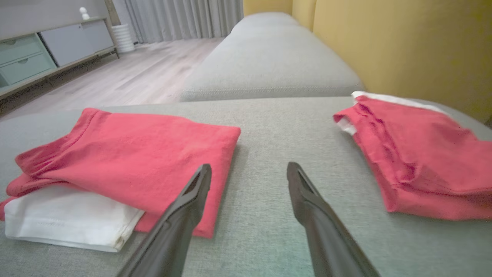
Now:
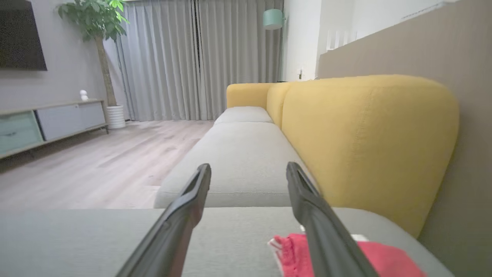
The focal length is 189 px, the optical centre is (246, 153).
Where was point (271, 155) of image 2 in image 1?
[305, 52]
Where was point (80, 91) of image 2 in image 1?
[80, 9]
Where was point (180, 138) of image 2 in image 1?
[194, 57]
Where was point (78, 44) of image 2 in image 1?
out of view
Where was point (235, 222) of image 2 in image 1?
[272, 105]
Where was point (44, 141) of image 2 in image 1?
[58, 67]
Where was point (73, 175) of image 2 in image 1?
[94, 98]
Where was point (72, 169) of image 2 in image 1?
[92, 93]
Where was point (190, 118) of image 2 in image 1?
[202, 36]
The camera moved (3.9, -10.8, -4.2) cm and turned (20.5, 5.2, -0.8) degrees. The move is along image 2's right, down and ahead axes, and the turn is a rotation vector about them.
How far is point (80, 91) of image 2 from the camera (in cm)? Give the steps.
Same point in image 1: (80, 9)
Lens distortion: too large to triangulate
Depth by eye ≈ 253.8 cm
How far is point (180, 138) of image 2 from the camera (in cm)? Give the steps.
Same point in image 1: (194, 57)
Lens distortion: small
With the camera's turn undone = (194, 57) rotated by (-20.5, -5.2, 0.8) degrees = (182, 130)
Disparity in y = 130 - 138 = -8 px, too small to triangulate
Depth by eye ≈ 250.7 cm
